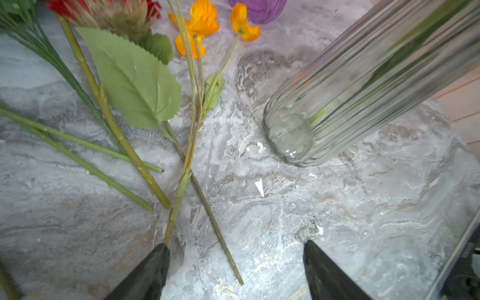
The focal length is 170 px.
### A pointer held at the leaf at 142,88 should indicate the green stem at 59,132. Which way in the image does it aim horizontally, right or left?
a) right
b) left
b

### From the camera's view, is it untrue that the green stem at 59,132 is not to the left of the leaf at 142,88?
a) no
b) yes
b

